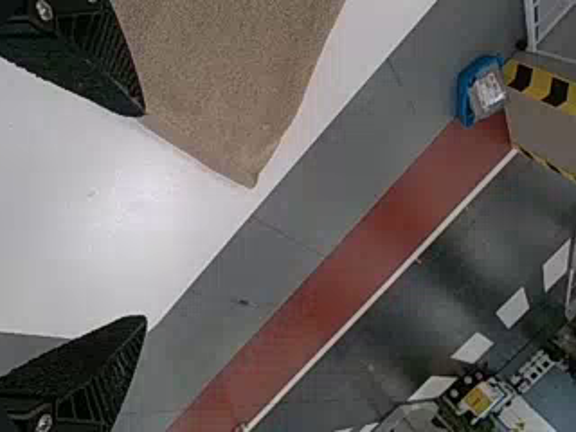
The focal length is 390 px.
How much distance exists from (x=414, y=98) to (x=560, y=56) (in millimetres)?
737

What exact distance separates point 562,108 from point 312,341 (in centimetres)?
200.2

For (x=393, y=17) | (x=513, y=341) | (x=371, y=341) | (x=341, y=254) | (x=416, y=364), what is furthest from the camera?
(x=513, y=341)

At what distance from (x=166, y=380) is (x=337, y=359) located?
62.41 inches

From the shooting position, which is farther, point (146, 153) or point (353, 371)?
point (353, 371)

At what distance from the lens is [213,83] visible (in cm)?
31.7

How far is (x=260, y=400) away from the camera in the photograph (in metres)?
2.823

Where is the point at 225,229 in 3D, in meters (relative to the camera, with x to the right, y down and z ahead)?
(-0.067, 0.015, 0.428)

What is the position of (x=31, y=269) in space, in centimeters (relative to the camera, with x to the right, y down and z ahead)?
(-21.6, 4.5, 33.4)

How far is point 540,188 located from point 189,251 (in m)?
3.836

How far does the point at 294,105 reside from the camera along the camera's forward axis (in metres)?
0.362

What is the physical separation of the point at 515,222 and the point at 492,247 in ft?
1.044

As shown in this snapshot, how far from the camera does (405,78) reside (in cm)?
162.3

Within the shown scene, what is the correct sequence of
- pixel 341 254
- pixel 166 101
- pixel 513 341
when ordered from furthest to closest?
pixel 513 341 > pixel 341 254 > pixel 166 101

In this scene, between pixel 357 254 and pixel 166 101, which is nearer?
pixel 166 101

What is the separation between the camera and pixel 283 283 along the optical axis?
6.787 feet

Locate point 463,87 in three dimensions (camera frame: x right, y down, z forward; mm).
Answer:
(825, -605, 1800)

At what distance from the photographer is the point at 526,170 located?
117.83 inches

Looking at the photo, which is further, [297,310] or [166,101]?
[297,310]

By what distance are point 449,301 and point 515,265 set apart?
1.331 m

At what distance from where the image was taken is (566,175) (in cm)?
231.6

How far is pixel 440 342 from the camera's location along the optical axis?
4.772m

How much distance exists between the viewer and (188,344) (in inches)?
76.25
